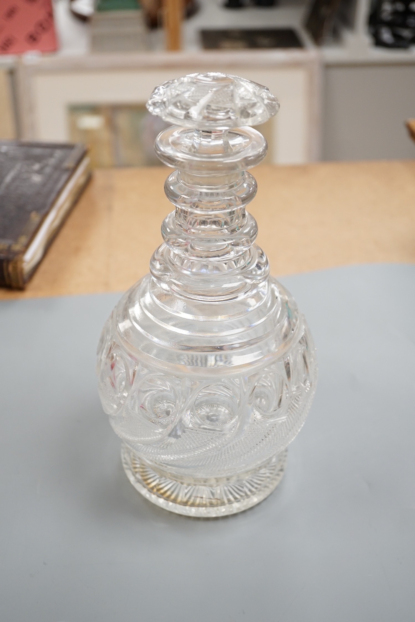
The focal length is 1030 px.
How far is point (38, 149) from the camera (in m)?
1.099
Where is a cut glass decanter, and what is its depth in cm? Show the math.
Position in the image: (206, 318)
Edge pixels: (203, 514), (212, 76)
Size in the image = sqrt((212 - 203)**2 + (514 - 76)**2) = 438 px
Physical size ~ 26.9 cm
Depth = focal length * physical size / size in the image = 1030 * 26.9 / 438 = 63.3 cm
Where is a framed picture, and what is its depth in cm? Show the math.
Position in the image: (129, 86)
Edge pixels: (17, 99), (318, 99)
Size in the image = 318 - 17 = 301 px
Physical size ~ 46.5 cm
Depth = focal length * physical size / size in the image = 1030 * 46.5 / 301 = 159.1 cm
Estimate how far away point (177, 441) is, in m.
0.636
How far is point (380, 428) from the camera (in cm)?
74.6
